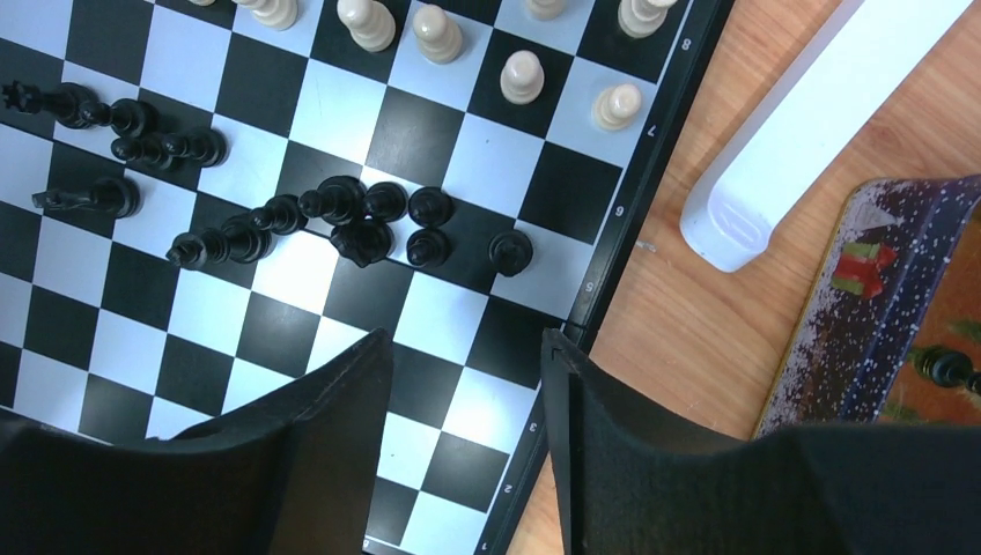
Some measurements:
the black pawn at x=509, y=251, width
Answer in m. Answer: 0.016 meters
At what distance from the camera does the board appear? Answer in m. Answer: 0.216 meters
